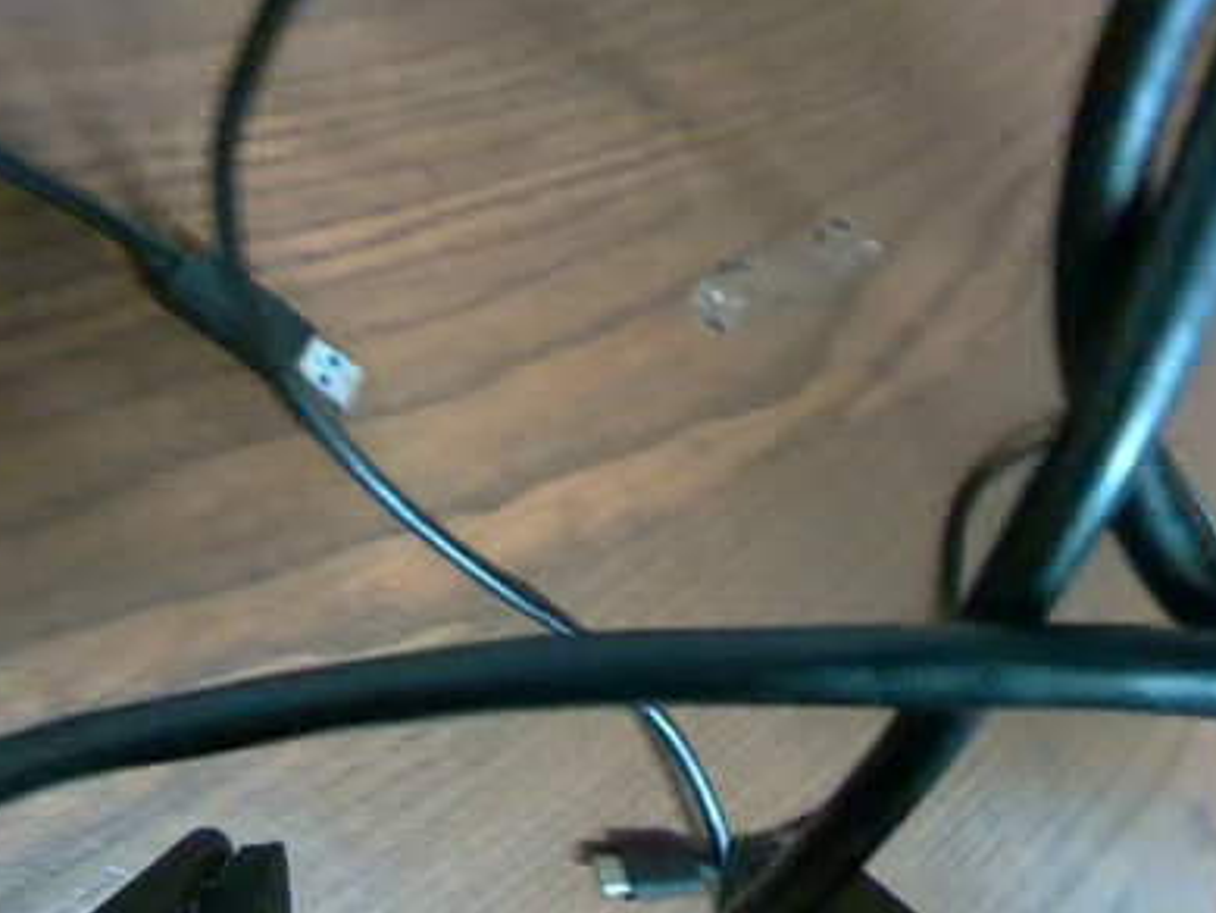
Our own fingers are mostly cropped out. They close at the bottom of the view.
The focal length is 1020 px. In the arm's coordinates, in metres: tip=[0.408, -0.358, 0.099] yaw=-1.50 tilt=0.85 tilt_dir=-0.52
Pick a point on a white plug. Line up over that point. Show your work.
White plug: pixel (329, 370)
Going straight down, the gripper lands at: (190, 818)
Gap right in the picture ≈ 0.019 m
Gap up in the picture ≈ 0.087 m
Picture right, in the arm's axes = (cos(yaw), sin(yaw)) = (cos(-1.50), sin(-1.50)) = (0.071, -0.997)
Picture up, in the arm's axes = (-sin(yaw), cos(yaw)) = (0.997, 0.071)
Move = gap right × picture right + gap up × picture up = 0.019 × (0.071, -0.997) + 0.087 × (0.997, 0.071) = (0.088, -0.013) m
New position = tip + move = (0.408, -0.358) + (0.088, -0.013) = (0.496, -0.371) m
Distance to move = √(0.088² + (-0.013)²) = 0.089 m
Lined up before the move (within 0.02 m)? 0.089 ≥ 0.02, so no
